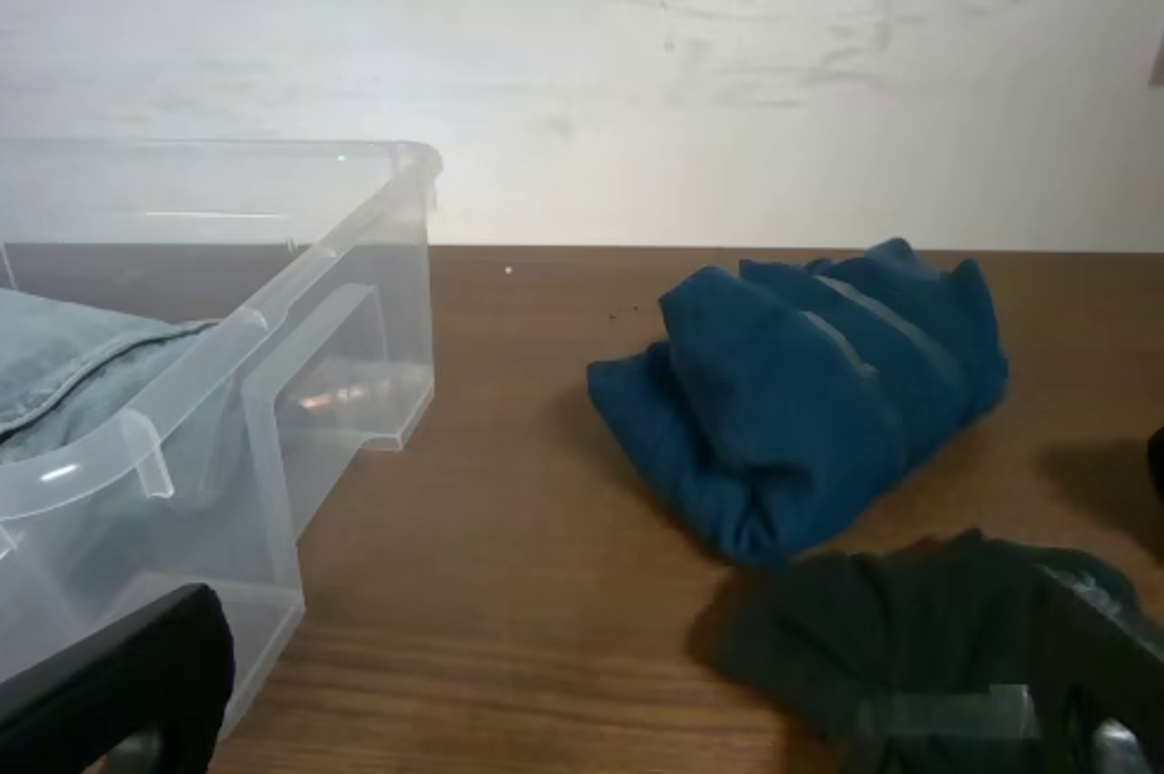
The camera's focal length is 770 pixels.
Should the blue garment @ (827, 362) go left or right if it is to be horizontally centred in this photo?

Left.

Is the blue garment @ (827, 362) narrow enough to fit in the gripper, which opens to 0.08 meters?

No.

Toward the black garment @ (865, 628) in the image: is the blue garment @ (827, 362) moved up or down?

Down.

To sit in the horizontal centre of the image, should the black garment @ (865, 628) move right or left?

Left.

